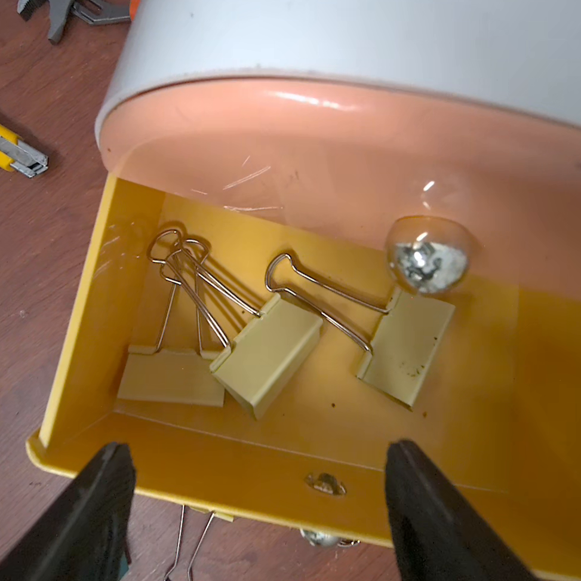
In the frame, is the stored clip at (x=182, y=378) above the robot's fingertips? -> Yes.
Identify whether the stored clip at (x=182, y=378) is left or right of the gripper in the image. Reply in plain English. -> Left, judging by the image.
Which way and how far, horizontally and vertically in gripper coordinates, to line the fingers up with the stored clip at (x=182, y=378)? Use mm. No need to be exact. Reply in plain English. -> It's 55 mm to the left and 106 mm down.
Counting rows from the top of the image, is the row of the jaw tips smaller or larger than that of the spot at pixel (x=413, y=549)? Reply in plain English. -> The row number is smaller for the jaw tips.
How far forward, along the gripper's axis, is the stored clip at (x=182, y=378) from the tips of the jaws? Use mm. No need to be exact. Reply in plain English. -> Roughly 137 mm.
